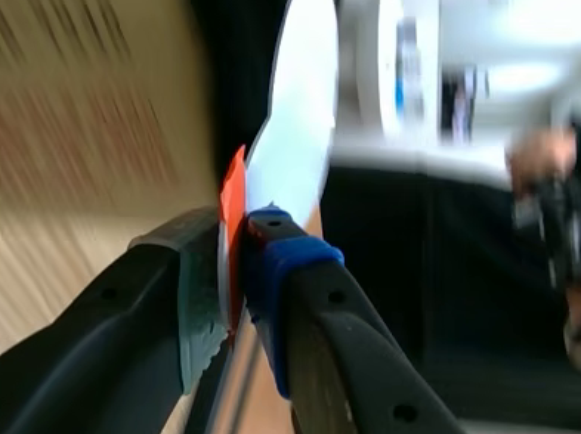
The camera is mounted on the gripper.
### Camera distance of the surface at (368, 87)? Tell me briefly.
The surface at (368, 87) is at a depth of 205.7 centimetres.

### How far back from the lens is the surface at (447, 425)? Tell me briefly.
The surface at (447, 425) has a depth from the camera of 6.4 centimetres.

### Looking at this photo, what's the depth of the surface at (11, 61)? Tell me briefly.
The z-distance from the camera to the surface at (11, 61) is 12.9 centimetres.

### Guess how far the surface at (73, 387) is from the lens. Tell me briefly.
Relative to the camera, the surface at (73, 387) sits at a depth of 7.1 centimetres.

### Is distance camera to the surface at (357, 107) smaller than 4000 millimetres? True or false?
true

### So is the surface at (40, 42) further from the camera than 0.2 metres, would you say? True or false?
false

